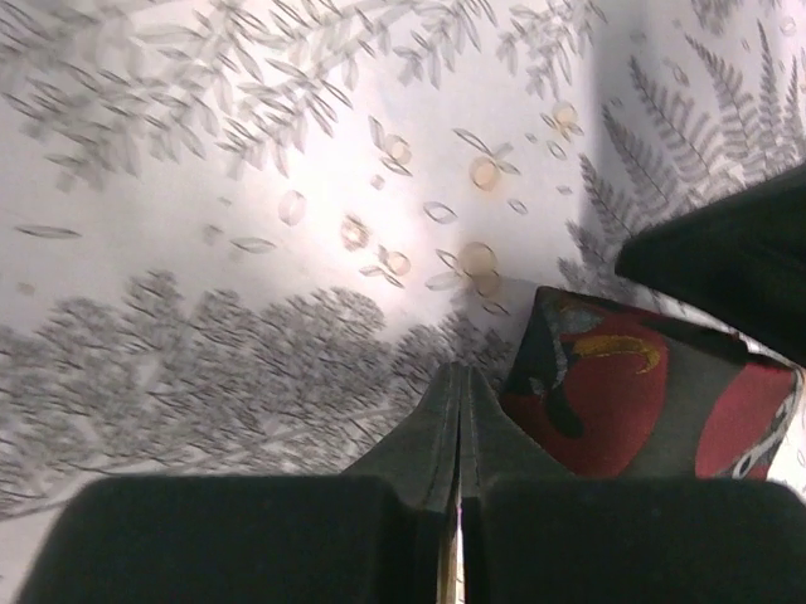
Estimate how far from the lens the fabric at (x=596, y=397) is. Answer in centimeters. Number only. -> 12.9
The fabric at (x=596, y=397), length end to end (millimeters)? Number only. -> 71
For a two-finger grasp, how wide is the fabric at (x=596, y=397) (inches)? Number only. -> 1.3
